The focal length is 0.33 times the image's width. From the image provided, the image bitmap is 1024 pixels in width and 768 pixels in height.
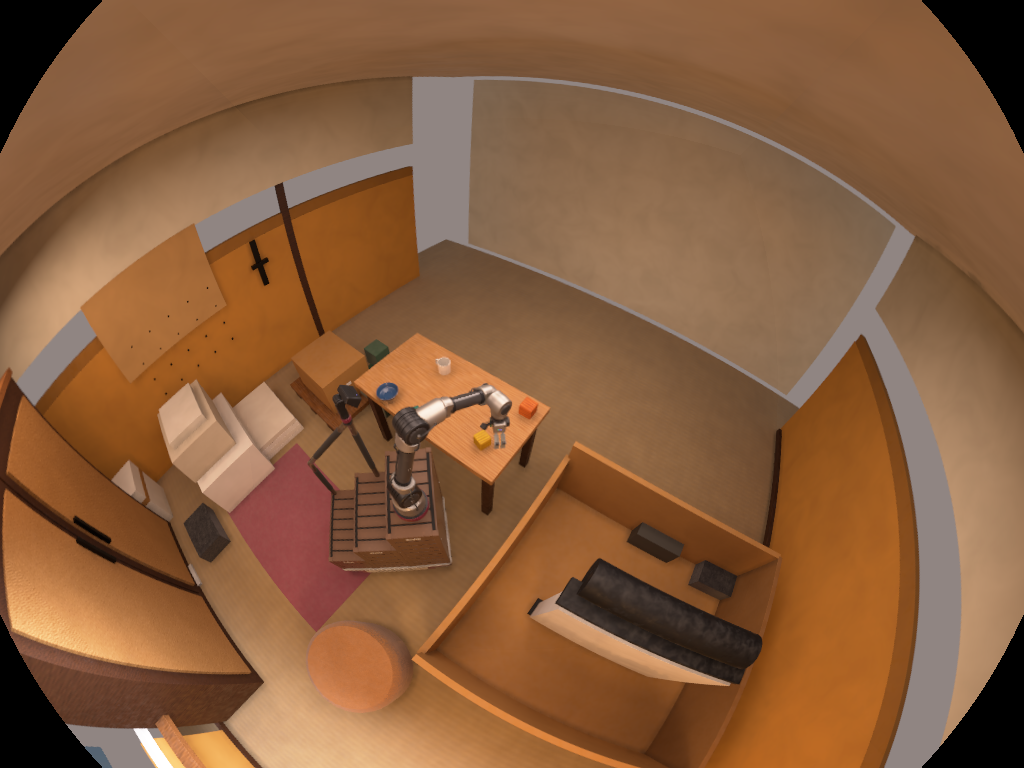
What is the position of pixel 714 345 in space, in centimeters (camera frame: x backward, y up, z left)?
(-389.5, 50.8, -266.9)

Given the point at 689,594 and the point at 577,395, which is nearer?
the point at 689,594

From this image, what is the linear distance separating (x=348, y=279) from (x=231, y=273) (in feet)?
4.723

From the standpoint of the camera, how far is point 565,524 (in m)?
2.347

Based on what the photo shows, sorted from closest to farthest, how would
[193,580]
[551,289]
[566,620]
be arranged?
[566,620], [193,580], [551,289]

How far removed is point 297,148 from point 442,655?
13.380 feet

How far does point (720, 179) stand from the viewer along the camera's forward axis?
8.678 feet

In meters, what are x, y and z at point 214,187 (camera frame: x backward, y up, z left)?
(-1.610, 1.560, 2.362)

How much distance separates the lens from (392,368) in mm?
2296

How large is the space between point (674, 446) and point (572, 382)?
1196mm

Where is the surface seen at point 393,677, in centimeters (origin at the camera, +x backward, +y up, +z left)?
(-125.9, -158.4, 63.9)

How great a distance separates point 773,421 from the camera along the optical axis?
3213 mm

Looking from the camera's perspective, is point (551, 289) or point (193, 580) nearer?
point (193, 580)

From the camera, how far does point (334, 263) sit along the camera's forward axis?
10.387ft

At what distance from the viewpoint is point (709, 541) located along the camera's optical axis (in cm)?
186.5

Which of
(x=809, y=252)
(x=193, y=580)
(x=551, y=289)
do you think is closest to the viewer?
(x=193, y=580)

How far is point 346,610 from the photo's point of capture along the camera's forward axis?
5.831 ft

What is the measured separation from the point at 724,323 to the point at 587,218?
2.193 metres

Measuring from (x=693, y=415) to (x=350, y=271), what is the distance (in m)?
4.084

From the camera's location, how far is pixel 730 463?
2812mm

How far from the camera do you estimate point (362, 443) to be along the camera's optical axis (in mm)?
1587

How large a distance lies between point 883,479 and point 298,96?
521.6 cm

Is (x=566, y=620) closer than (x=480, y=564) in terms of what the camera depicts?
Yes
